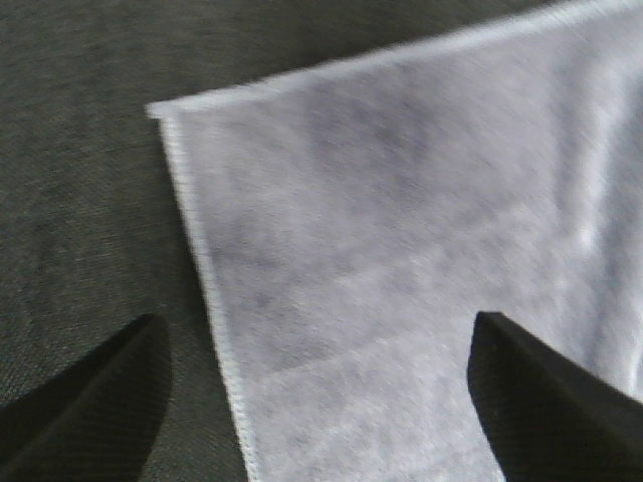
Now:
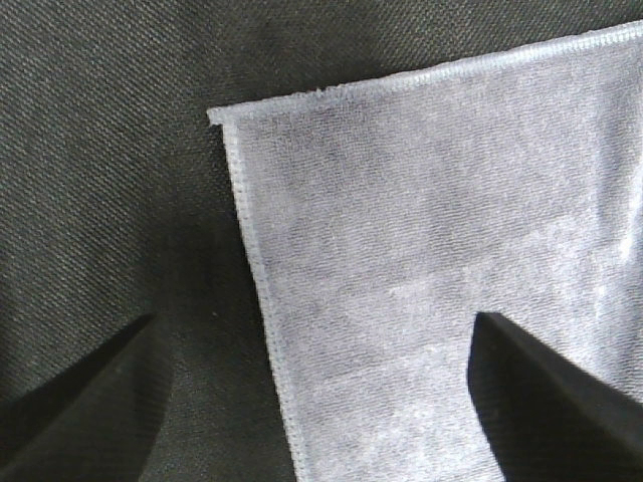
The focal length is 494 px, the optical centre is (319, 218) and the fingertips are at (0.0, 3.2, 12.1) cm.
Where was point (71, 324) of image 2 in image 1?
[25, 313]
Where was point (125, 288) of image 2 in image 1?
[75, 277]
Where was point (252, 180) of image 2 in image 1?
[196, 172]
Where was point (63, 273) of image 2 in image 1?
[17, 263]
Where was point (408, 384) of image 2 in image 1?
[360, 378]
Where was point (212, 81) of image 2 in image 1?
[152, 77]
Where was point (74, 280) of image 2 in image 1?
[27, 271]
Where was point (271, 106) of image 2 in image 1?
[212, 99]
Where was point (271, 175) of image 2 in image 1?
[214, 167]
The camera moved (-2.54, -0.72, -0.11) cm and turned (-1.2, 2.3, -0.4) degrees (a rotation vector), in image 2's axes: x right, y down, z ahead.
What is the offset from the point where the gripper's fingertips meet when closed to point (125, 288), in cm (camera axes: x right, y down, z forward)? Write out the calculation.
Match in image 1: (75, 277)
Lens distortion: small
With the camera's turn undone = (75, 277) rotated by (1.2, -2.3, 0.4) degrees = (50, 266)
Parallax in x = 50 - 125 = -75 px
Pixels from centre = 50 - 319 = -269 px
Depth = (focal length * move right - pixels from centre * move ahead) / parallax = (494 * (-2.54) - (-269) * (-0.11)) / (-75) = (-1254.76 - 29.59) / (-75) = -1284.35 / (-75) = 17.1 cm
Right of the camera = (x - centre x) * depth / focal length = (125 - 319) * 17.1 / 494 = -6.7 cm
Down from the camera = (y - centre y) * depth / focal length = (288 - 218) * 17.1 / 494 = 2.4 cm
From the fingertips = (right, down, depth) - fingertips = (-6.7, 2.4, 17.1) - (0.0, 3.2, 12.1) = (-6.7, -0.8, 5.0) cm
Would closing now pinch that exact spot? no
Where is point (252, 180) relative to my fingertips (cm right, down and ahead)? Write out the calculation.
Match in image 1: (196, 172)
Lens distortion: small
With the camera's turn undone = (196, 172) rotated by (1.2, -2.3, 0.4) degrees = (175, 160)
Parallax in x = 175 - 252 = -77 px
Pixels from centre = 175 - 319 = -144 px
Depth = (focal length * move right - pixels from centre * move ahead) / parallax = (494 * (-2.54) - (-144) * (-0.11)) / (-77) = (-1254.76 - 15.84) / (-77) = -1270.6 / (-77) = 16.5 cm
Right of the camera = (x - centre x) * depth / focal length = (252 - 319) * 16.5 / 494 = -2.2 cm
Down from the camera = (y - centre y) * depth / focal length = (180 - 218) * 16.5 / 494 = -1.3 cm
From the fingertips = (right, down, depth) - fingertips = (-2.2, -1.3, 16.5) - (0.0, 3.2, 12.1) = (-2.2, -4.5, 4.4) cm
Would closing now pinch that exact spot? no
